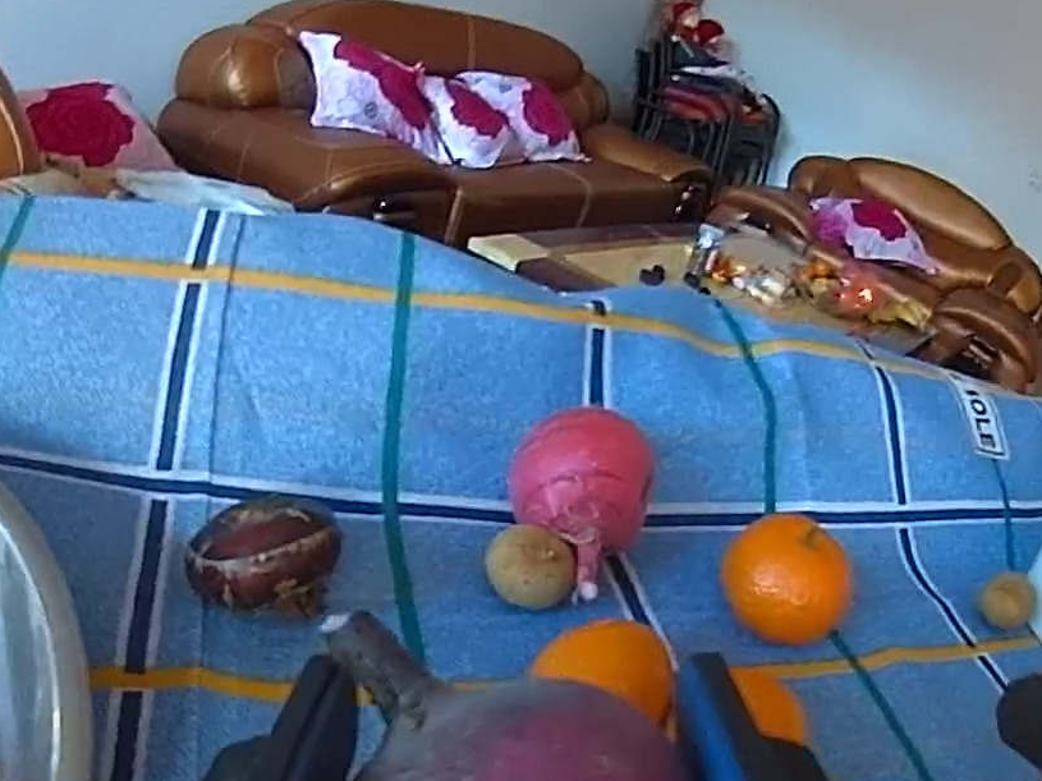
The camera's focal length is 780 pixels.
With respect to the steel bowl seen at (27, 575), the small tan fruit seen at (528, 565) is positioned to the right in the frame.
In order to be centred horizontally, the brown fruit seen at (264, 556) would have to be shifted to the right.
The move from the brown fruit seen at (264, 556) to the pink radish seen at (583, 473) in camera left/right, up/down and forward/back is 87 millimetres to the right, 22 millimetres up and 50 millimetres forward.
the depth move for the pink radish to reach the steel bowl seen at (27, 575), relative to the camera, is closer
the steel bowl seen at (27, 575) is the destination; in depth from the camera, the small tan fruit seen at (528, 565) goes closer
